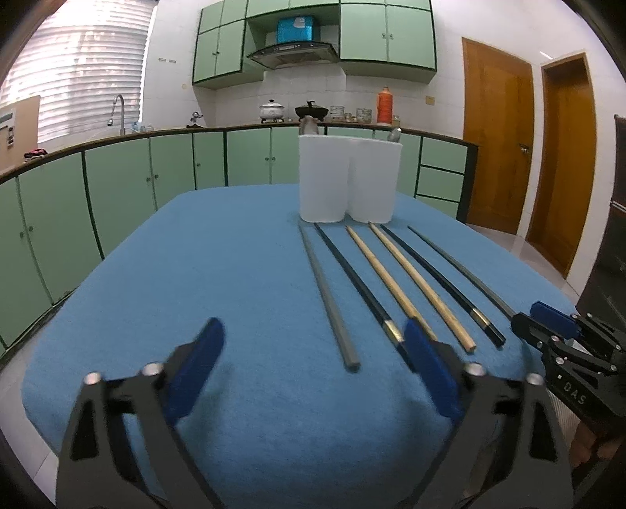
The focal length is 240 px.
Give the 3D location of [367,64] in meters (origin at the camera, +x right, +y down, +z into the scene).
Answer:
(0.428, -1.573, 1.460)

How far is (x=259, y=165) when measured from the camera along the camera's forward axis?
1.96m

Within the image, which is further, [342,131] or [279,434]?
[342,131]

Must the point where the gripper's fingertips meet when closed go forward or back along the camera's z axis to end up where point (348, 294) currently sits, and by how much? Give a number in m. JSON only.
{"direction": "forward", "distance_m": 0.062}

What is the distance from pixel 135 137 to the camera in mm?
1015

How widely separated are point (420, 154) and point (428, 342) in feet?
6.03

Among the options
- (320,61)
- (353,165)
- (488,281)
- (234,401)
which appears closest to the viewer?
(234,401)

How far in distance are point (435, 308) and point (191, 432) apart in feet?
0.62

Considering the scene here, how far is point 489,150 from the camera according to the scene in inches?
69.80

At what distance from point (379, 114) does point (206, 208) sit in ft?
5.60

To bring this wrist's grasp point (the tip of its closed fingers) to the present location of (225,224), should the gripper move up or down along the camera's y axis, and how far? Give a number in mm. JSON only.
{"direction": "up", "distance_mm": 82}

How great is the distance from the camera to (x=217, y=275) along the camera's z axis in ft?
0.69

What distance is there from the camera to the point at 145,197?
1.22 meters

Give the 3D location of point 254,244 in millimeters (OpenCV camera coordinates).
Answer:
(-69, -14, 271)

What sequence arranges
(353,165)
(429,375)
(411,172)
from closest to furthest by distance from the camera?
(429,375) → (353,165) → (411,172)

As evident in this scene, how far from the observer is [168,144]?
4.247 feet

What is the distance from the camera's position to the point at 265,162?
1.93 metres

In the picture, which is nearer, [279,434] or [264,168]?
[279,434]

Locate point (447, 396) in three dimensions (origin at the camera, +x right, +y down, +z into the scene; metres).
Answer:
(0.044, 0.046, 0.061)

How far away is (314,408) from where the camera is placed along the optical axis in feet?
0.34

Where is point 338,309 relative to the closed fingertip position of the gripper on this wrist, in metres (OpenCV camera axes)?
(0.018, 0.004, 0.044)

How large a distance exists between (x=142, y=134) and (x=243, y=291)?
1.54 m

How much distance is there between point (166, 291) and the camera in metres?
0.18

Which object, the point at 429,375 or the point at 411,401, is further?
the point at 411,401

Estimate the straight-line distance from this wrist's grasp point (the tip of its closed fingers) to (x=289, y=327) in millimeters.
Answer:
33

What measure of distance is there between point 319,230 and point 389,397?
231 mm

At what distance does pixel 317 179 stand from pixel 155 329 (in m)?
0.26
